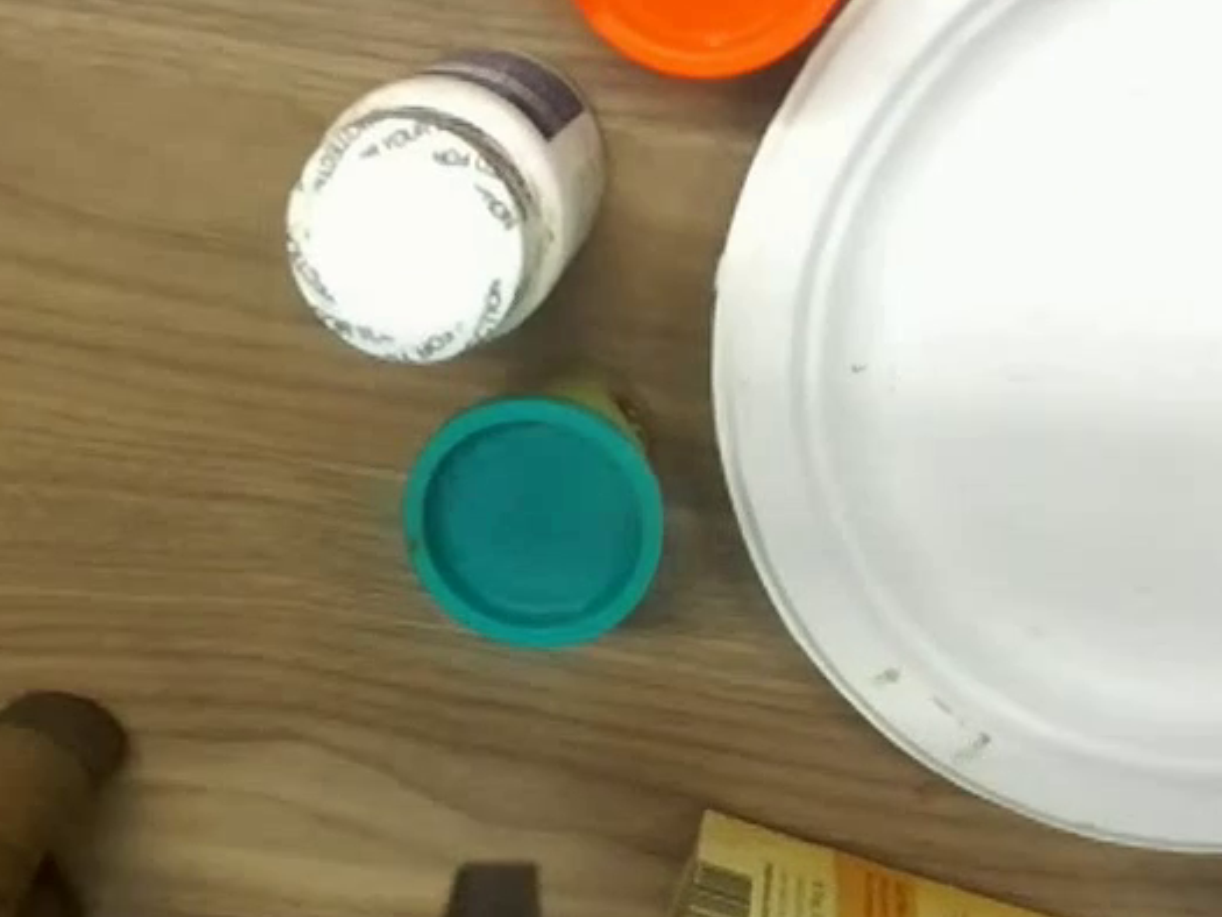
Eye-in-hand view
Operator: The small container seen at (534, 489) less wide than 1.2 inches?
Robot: No
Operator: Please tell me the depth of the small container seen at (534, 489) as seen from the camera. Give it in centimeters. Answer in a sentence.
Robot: The small container seen at (534, 489) is at a depth of 32.9 centimeters.
